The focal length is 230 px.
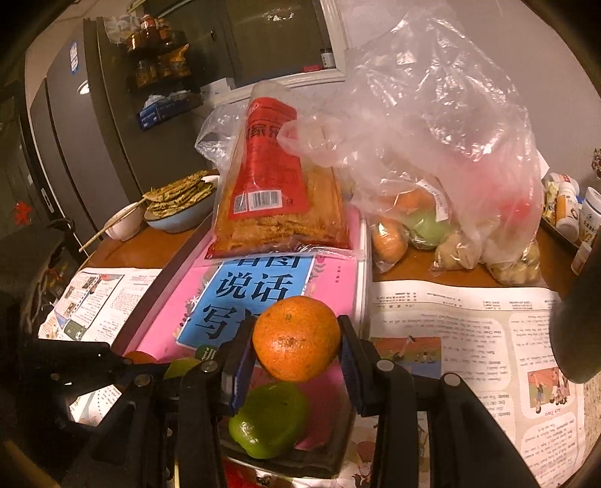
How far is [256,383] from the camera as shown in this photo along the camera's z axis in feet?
0.514

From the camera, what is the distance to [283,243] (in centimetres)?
25.2

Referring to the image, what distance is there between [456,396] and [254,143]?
28.5 cm

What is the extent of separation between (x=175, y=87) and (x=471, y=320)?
1448 mm

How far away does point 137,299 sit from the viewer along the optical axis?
0.273 m

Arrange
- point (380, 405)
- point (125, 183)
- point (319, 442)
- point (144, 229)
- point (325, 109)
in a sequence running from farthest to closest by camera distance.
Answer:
point (125, 183) → point (144, 229) → point (325, 109) → point (319, 442) → point (380, 405)

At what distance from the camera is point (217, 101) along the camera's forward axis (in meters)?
1.021

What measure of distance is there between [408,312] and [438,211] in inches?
4.29

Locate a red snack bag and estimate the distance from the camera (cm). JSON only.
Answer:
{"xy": [274, 210], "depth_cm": 24.2}

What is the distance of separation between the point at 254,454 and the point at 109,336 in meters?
0.267

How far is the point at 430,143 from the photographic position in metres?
0.146

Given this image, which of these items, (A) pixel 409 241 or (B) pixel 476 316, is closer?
(B) pixel 476 316

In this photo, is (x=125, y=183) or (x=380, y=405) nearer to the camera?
(x=380, y=405)

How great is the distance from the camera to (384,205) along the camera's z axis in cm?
21.6

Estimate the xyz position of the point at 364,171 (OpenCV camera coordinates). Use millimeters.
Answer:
(64, -88, 205)

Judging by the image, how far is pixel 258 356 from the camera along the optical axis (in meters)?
0.096

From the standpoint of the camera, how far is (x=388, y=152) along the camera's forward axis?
186 mm

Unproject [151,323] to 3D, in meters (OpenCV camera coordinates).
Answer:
(-0.169, 0.069, 0.219)
